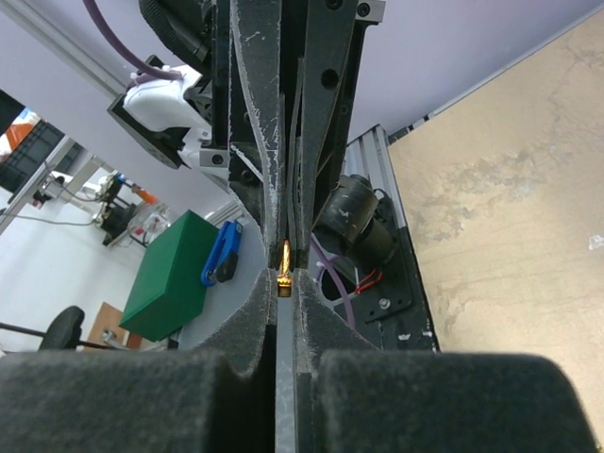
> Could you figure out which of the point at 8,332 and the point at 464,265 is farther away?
The point at 8,332 is further away.
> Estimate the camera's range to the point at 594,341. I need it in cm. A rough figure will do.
Depth: 36 cm.
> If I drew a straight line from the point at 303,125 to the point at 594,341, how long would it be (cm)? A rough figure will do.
It's about 35 cm.
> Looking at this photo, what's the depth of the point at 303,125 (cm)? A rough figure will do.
I'd estimate 17 cm.
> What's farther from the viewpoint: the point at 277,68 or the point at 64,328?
It would be the point at 64,328.
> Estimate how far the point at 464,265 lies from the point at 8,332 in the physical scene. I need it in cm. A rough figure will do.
About 249 cm.
